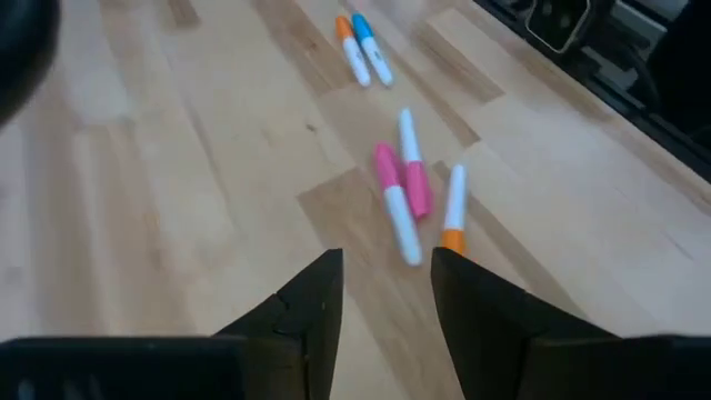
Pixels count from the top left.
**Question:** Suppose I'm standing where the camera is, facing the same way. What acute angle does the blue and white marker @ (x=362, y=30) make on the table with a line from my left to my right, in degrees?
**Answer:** 73

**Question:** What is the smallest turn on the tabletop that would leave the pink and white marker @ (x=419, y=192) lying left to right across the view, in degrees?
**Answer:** 82

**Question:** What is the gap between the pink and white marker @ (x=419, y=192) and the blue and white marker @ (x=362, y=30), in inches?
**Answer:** 1.4

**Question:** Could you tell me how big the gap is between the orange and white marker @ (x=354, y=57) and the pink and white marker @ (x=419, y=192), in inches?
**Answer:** 1.7

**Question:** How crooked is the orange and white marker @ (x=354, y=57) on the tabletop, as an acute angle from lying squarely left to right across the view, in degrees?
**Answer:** 76

